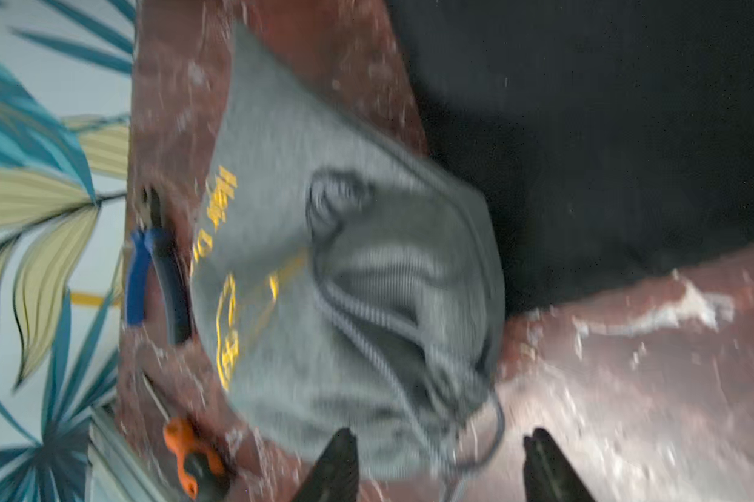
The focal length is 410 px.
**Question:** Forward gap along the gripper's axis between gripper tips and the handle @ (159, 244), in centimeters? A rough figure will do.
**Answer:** 28 cm.

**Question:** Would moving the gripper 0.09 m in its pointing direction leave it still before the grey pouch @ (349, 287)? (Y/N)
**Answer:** N.

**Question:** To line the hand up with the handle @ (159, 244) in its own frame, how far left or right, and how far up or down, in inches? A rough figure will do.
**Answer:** Left by 11 in / down by 4 in.

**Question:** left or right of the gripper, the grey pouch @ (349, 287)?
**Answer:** Left.

